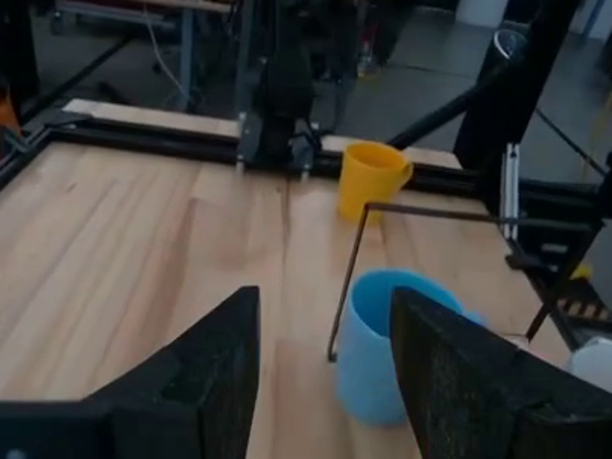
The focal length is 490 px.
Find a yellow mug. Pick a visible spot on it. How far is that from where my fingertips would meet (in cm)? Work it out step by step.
Where the fingertips would meet: at (334, 314), depth ≈ 11.0 cm
Yellow mug: at (378, 167), depth ≈ 73.1 cm
Ahead = object depth - fingertip depth = 73.1 - 11.0 = 62.1 cm
Right of the fingertips ≈ 12.3 cm
Down from the fingertips ≈ -10.9 cm
Straight-line distance = sqrt(ahead^2 + right^2 + down^2) = sqrt(62.1^2 + 12.3^2 + (-10.9)^2) = 64.2 cm
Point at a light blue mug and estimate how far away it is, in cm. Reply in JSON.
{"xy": [368, 389], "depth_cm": 38.1}
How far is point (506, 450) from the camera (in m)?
0.062
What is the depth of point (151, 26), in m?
3.762
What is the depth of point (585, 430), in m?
0.049
